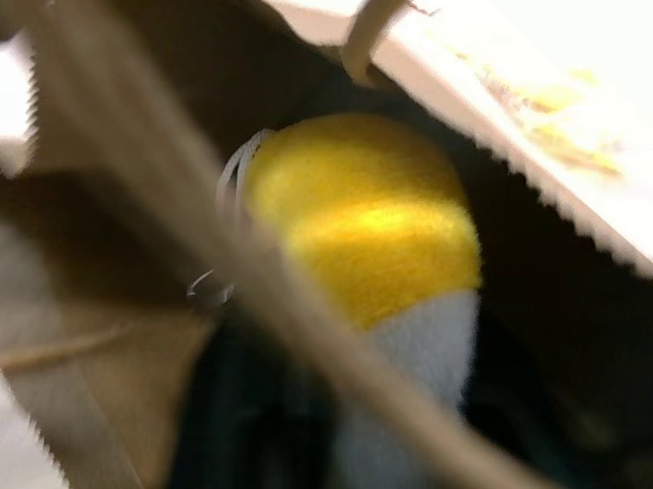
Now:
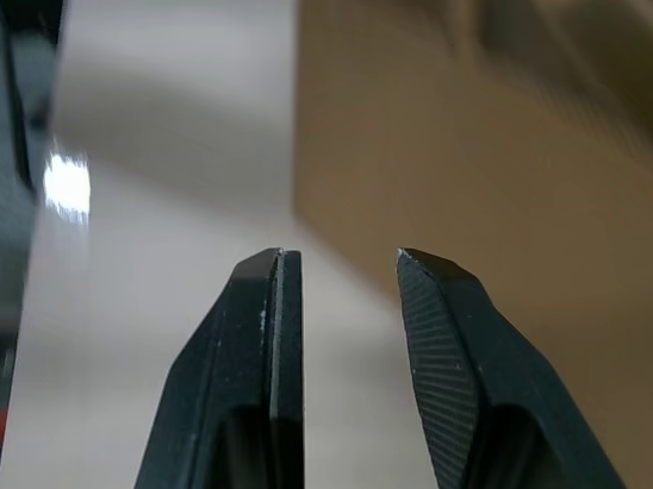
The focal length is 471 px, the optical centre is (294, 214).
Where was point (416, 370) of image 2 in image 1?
on the gripper
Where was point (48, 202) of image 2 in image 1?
out of view
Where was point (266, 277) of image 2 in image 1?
on the gripper
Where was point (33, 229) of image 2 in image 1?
out of view
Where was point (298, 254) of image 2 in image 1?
on the gripper
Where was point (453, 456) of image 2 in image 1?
on the gripper
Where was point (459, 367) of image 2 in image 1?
on the gripper
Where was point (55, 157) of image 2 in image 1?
out of view
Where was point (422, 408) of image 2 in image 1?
on the gripper
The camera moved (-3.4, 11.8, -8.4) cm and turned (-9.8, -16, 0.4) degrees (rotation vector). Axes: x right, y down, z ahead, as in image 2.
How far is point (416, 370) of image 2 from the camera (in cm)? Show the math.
Same point in image 1: it moves with the camera, so can't triangulate
Estimated depth: about 8.4 cm
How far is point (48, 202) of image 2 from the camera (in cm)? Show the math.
Same point in image 1: out of view, so can't triangulate
Estimated depth: about 23.8 cm
